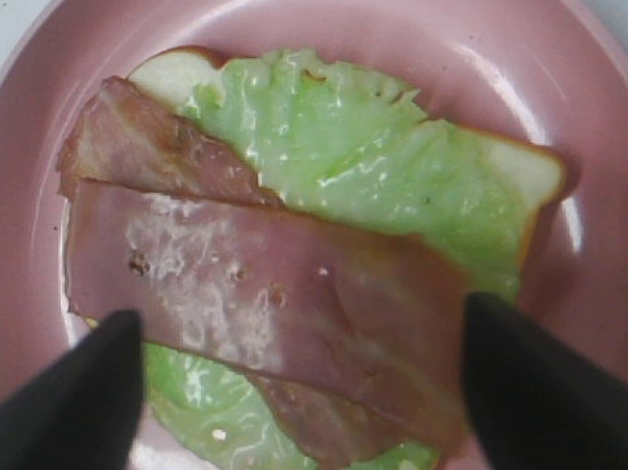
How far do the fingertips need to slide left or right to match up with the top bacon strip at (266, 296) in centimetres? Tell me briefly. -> It's 0.6 cm left.
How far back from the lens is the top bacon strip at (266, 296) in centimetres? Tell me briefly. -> Maybe 17.4 cm.
